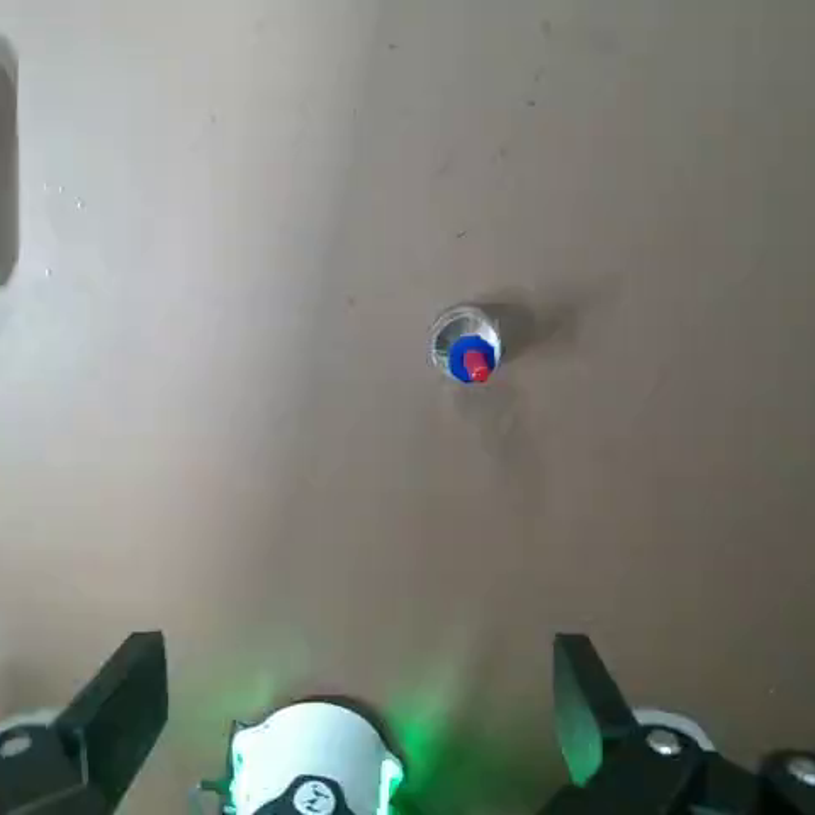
Operator: With respect to the gripper, is the red dropper bulb located on the left or on the right?
Robot: That's right.
Operator: How far should the end effector advance along its axis to be level with the red dropper bulb? No need to be exact.
Robot: Around 33 centimetres forward.
Operator: How much should the hand move up or down, in its own frame, to line up with the red dropper bulb? No need to be exact.
Robot: It's 5 centimetres up.
